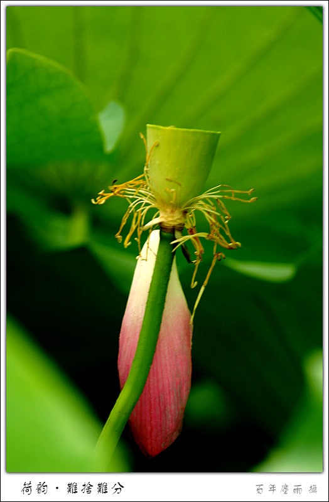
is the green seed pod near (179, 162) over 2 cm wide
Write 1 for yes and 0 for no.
1
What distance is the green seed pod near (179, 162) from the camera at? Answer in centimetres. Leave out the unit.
39.8
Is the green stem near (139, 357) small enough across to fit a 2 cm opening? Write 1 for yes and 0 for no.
1
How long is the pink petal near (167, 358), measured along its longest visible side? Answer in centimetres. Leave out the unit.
10.6
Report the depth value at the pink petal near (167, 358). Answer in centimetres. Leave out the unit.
40.6
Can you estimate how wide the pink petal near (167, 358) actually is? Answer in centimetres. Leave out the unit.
3.4
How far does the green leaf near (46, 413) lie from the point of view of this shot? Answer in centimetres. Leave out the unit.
28.0
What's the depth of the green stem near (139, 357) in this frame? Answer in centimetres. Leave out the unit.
39.0
